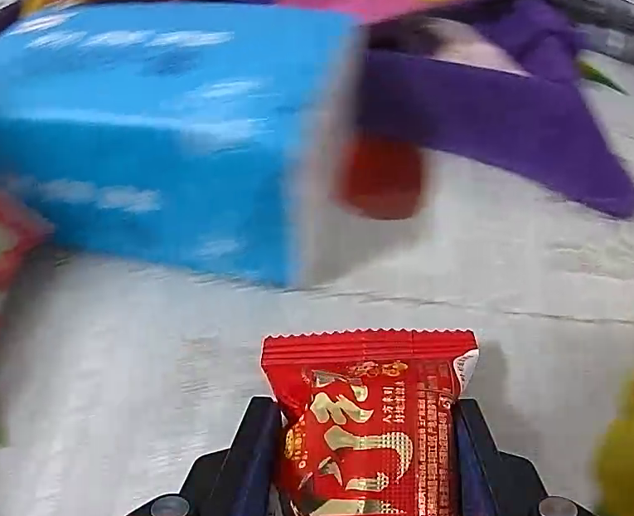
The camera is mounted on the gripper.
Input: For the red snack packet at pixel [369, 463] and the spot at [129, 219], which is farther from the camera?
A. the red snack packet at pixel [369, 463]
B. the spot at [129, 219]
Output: B
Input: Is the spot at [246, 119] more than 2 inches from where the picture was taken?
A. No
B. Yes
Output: B
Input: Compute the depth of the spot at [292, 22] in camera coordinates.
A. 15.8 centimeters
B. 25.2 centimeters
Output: A
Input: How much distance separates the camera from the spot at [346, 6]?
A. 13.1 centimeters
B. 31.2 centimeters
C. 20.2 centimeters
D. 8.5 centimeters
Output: C
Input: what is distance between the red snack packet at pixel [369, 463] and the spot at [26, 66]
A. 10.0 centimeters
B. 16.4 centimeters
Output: B
